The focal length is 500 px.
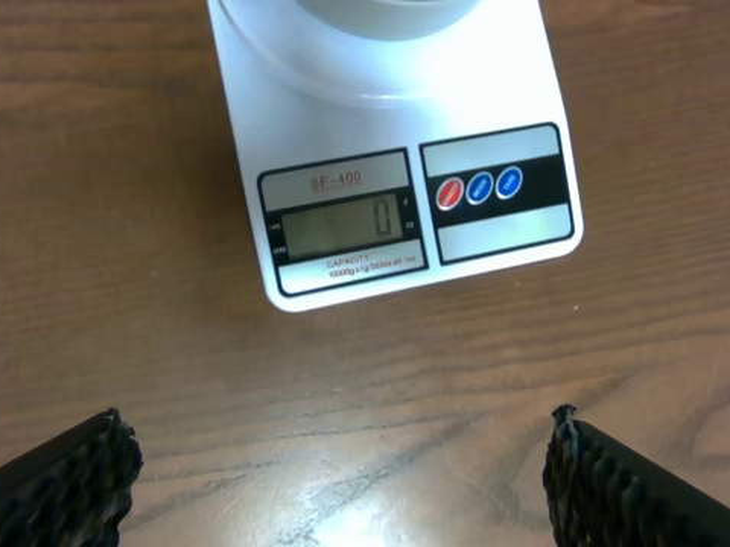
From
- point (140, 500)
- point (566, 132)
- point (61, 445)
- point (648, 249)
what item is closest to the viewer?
point (61, 445)

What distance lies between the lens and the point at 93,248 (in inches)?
8.58

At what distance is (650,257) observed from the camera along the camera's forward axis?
257 millimetres

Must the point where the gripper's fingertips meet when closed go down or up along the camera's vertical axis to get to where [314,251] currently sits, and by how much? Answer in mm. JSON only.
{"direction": "up", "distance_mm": 43}

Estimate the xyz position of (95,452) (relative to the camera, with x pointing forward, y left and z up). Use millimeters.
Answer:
(87, 49, -32)

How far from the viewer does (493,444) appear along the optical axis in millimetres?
237

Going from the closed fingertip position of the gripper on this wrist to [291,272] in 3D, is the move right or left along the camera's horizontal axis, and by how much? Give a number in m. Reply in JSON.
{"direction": "left", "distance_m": 0.027}

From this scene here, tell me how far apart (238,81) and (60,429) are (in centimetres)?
17.1

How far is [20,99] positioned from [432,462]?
25.4 centimetres

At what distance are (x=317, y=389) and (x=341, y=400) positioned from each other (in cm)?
1.2

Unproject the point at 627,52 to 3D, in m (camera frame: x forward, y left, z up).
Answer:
(0.266, -0.139, 0.117)

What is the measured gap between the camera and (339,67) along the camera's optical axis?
8.04 inches

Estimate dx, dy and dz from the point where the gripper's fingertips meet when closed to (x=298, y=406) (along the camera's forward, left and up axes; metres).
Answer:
(0.131, 0.026, -0.027)

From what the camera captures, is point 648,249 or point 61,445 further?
point 648,249

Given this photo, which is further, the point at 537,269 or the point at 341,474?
the point at 537,269

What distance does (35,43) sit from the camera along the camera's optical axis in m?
0.222

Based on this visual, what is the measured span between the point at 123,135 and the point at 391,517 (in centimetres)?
21.6

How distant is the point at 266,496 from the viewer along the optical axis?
22.0 centimetres

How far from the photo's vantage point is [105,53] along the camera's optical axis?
226 millimetres

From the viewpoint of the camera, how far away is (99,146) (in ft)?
0.728

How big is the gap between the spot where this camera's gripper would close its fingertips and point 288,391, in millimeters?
135

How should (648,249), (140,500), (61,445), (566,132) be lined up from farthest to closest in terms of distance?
(648,249), (566,132), (140,500), (61,445)

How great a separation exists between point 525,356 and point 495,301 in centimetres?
3.1

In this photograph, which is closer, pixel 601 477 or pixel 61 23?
pixel 601 477

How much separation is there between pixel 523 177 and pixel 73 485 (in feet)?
0.687

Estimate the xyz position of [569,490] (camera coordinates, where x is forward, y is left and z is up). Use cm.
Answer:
(9.2, -3.8, -4.0)

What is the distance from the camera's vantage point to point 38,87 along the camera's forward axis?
0.722 ft
